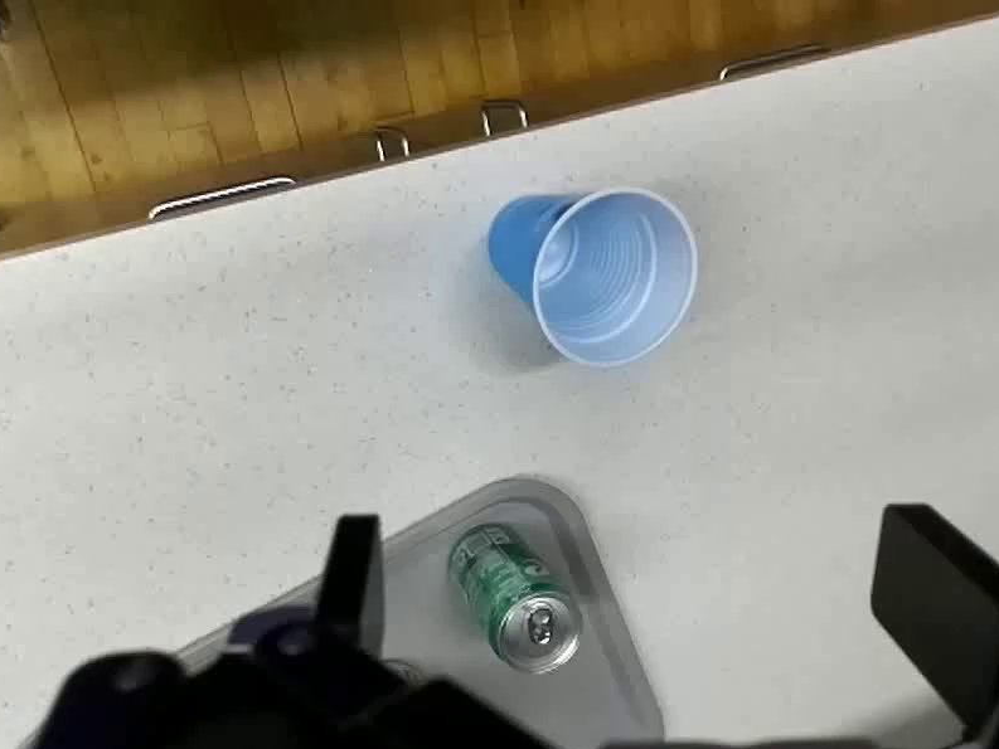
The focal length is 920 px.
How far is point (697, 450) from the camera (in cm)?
66.0
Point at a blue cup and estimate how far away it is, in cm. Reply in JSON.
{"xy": [591, 253], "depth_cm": 54.8}
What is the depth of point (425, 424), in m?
0.59
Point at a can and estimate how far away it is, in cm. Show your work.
Position in the image: (524, 612)
Edge pixels: (478, 625), (549, 572)
Span in pixels = sqrt((549 - 478)**2 + (625 - 572)**2) = 89 px
Actual span ~ 5.3 cm
Depth = focal length * actual span / span in pixels = 920 * 5.3 / 89 = 54.8 cm
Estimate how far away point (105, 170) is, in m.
1.28
